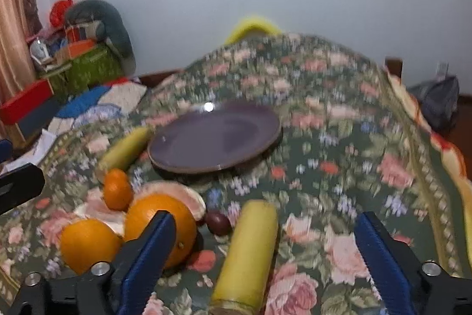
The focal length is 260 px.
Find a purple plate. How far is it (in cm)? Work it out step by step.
Location: (213, 137)
Opposite edges: (150, 157), (276, 115)
Apparent size = sqrt((276 - 150)^2 + (157 - 115)^2) = 133 px
True size ≈ 19.2 cm
Distance from the camera = focal length * true size / apparent size = 260 * 19.2 / 133 = 37.5 cm
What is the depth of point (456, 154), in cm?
41.3
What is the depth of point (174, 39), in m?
1.541
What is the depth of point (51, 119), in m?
0.910
